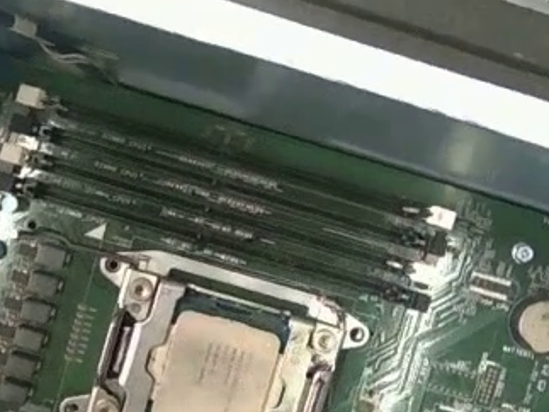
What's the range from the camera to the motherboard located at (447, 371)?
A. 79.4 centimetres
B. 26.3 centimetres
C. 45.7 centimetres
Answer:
B
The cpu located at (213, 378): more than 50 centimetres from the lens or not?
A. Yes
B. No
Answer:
B
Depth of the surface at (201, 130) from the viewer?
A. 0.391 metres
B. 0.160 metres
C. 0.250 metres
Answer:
C
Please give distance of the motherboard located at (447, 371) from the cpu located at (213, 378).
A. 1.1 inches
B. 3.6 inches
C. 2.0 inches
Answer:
B
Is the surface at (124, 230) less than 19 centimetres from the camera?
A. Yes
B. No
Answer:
B
